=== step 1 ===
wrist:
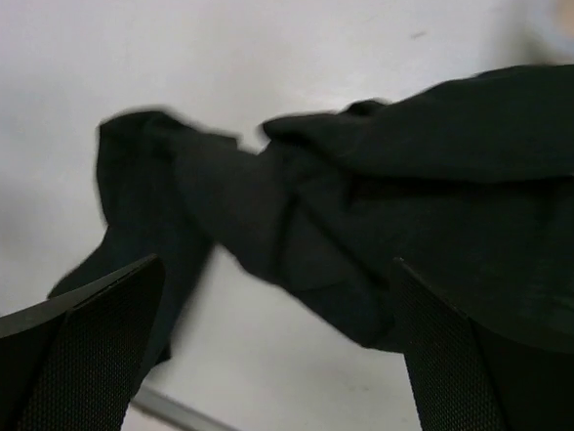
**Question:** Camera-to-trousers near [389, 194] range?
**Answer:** 35.1cm.

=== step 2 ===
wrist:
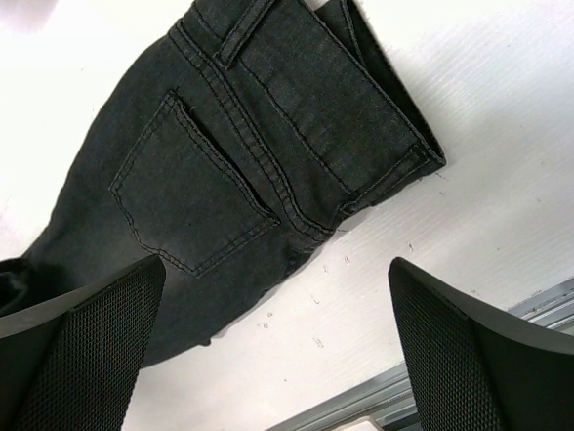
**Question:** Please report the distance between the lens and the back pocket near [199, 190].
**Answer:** 28.5cm.

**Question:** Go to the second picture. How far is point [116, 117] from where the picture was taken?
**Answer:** 28.9cm.

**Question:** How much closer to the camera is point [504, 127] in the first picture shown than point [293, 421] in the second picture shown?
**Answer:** 11.9cm.

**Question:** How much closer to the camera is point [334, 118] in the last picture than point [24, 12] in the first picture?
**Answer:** 27.0cm.

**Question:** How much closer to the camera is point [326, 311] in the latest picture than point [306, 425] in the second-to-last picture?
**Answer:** 8.6cm.

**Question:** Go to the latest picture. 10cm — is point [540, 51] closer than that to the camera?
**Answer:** No.

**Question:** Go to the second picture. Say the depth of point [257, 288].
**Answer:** 32.0cm.

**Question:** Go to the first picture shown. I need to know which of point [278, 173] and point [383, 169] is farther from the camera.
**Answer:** Point [278, 173].

